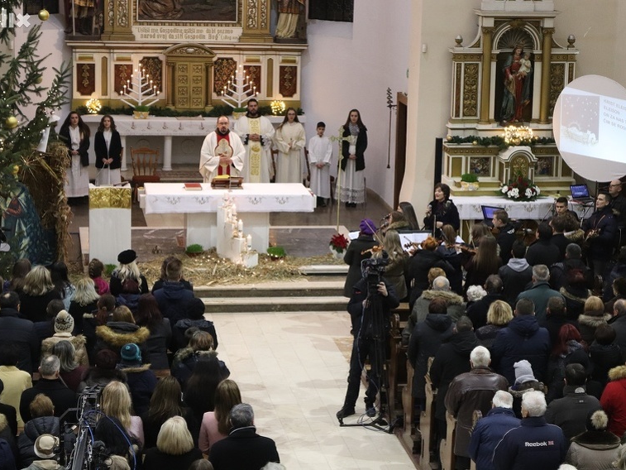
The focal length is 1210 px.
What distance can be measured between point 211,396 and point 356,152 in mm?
11704

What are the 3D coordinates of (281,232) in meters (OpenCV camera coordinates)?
(-0.47, -0.04, 18.34)

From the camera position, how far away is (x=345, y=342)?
45.8 ft

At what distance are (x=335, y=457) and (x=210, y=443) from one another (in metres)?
2.45

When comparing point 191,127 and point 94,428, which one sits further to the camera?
point 191,127

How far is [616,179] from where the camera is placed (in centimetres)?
1454

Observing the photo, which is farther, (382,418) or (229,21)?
(229,21)

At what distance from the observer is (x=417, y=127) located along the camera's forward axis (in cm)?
1766

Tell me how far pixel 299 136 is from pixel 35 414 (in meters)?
13.3

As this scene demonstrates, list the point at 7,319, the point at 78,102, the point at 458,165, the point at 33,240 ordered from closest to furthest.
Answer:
the point at 7,319 < the point at 33,240 < the point at 458,165 < the point at 78,102

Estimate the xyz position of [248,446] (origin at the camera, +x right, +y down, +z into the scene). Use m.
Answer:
(-0.40, 1.32, 7.60)

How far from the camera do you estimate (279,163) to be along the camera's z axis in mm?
21102

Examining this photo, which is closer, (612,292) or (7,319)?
(7,319)

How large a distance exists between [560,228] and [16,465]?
23.0 ft

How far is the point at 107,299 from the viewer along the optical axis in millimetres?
9864

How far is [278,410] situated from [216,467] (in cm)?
418

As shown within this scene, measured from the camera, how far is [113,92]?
73.9 ft

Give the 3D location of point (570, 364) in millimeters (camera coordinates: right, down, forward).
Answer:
(1796, 904, 8464)

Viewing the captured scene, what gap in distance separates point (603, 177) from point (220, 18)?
401 inches

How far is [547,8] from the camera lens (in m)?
17.1

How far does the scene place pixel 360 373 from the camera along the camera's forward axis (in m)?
11.2

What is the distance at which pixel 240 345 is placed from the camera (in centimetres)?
1382

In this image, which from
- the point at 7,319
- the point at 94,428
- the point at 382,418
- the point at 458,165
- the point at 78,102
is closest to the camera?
the point at 94,428
